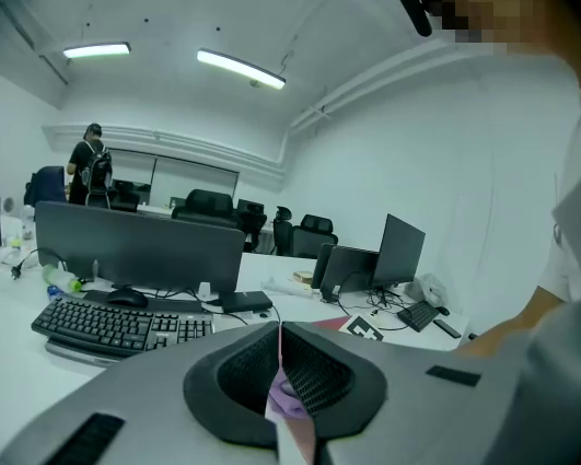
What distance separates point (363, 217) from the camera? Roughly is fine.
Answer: about 1.8 m
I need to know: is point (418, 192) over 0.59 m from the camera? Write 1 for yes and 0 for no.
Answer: 1
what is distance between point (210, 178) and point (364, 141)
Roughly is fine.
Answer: about 2.9 m
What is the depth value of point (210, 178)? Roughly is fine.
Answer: about 3.2 m
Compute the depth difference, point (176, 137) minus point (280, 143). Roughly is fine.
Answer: about -1.1 m
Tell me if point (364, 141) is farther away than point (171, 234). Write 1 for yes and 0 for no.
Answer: 1
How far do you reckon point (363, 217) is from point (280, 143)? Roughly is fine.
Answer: about 2.5 m
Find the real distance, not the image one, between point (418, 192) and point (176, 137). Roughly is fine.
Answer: about 3.4 m
